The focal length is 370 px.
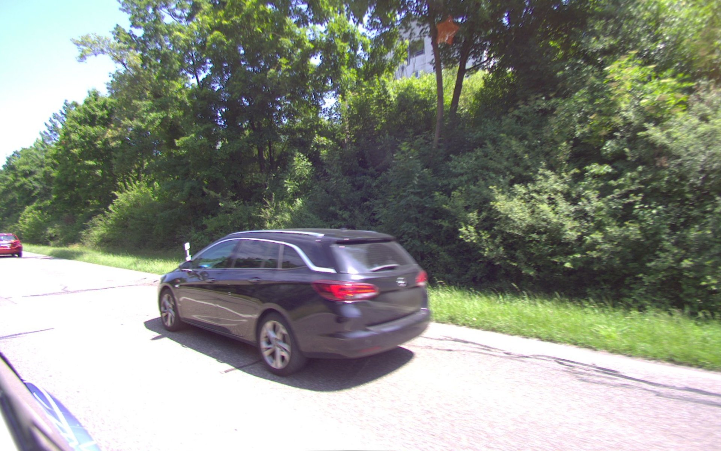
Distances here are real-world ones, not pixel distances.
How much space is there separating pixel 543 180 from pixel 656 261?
2.49 metres

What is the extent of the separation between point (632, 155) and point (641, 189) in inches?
33.1

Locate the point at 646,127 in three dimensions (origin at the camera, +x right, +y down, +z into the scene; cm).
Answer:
(611, -196, 785)

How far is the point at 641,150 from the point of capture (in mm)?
7622

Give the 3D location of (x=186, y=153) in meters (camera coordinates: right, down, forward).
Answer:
(-9.93, -4.03, 22.10)

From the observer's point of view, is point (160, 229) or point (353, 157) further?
point (160, 229)

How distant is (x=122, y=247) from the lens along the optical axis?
1086 inches

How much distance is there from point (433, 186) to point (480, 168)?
4.32 feet

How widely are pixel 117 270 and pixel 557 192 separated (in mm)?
16559

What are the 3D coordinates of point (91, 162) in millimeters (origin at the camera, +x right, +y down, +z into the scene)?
(-24311, -5512, 34599)

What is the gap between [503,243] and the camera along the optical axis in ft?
27.4

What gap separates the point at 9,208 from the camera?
67.6 metres

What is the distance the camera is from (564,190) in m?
7.44

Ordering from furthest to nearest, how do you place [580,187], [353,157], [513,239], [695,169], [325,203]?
[325,203] → [353,157] → [513,239] → [580,187] → [695,169]

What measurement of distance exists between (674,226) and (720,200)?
742 millimetres

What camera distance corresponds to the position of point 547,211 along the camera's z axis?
7.07 meters

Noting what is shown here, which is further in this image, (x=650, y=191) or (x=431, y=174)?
(x=431, y=174)

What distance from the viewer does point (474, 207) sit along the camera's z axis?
8.53 m

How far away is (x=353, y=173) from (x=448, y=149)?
4017 mm

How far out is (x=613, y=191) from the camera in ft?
24.6

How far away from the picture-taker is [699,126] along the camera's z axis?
5.93 meters

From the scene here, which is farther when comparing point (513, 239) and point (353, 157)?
point (353, 157)

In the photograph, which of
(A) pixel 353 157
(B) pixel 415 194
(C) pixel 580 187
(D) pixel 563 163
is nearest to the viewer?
(C) pixel 580 187
